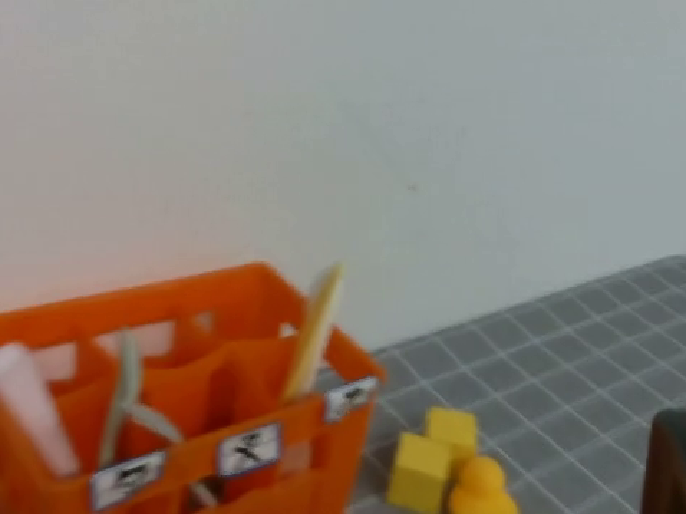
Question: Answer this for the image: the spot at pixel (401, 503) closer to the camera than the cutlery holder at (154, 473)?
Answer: no

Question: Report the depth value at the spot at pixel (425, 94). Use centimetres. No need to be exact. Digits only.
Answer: 62

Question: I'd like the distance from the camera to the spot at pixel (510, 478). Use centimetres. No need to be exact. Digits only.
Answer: 63

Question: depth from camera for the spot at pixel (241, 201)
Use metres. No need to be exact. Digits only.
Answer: 0.57

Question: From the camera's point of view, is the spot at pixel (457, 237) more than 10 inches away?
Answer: yes

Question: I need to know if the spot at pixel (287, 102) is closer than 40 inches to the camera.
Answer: yes

